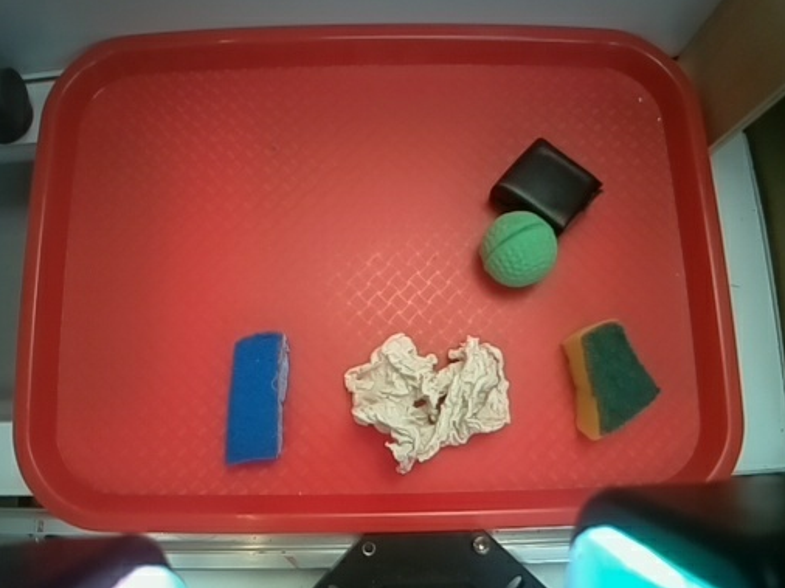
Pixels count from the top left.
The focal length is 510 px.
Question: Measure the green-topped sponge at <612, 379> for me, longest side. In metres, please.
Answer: 0.056 m

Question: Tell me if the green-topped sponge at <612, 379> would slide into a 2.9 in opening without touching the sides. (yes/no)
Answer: Yes

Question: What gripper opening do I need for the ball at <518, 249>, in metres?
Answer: 0.041 m

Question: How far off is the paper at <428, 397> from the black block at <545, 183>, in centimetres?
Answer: 13.9 cm

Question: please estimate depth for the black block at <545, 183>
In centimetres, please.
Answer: 28.8 cm

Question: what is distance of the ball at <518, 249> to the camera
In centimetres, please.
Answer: 27.1 cm

